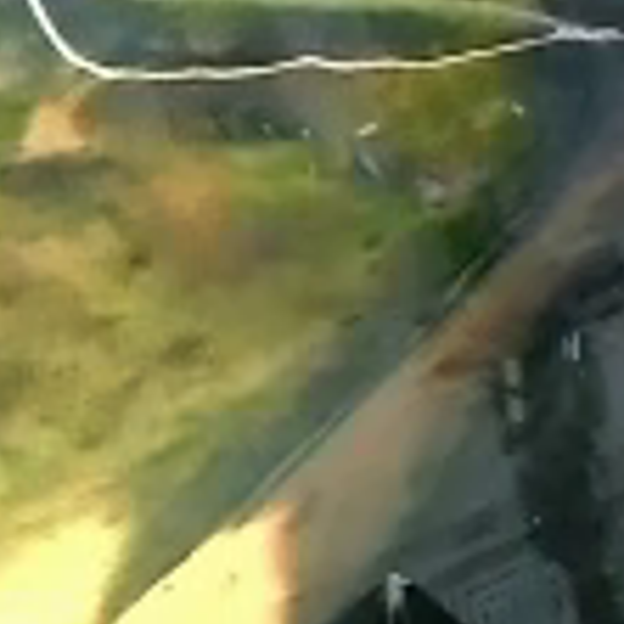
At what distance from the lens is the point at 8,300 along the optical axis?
1.068ft

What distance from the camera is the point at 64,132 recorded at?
0.331m

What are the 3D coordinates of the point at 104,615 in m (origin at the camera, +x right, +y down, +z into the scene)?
(-0.052, 0.076, 0.337)

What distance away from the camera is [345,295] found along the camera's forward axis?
0.364 m

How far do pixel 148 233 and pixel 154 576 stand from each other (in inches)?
3.42

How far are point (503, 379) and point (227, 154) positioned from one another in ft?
0.340

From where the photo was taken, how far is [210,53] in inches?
13.67

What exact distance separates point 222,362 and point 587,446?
121 mm

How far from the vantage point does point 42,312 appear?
0.329m

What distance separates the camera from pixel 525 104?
389 millimetres

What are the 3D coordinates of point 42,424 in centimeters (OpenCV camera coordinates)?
(-6.6, 2.7, 33.0)

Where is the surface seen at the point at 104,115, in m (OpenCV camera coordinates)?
(-0.050, -0.048, 0.335)

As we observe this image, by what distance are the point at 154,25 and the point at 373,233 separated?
7.9cm

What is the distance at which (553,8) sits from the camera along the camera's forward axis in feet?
1.288

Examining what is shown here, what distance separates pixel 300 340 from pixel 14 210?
8.1 centimetres

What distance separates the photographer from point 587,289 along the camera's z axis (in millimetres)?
399

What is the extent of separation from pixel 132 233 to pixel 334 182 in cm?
5.8

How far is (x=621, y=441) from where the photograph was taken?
40.7 cm
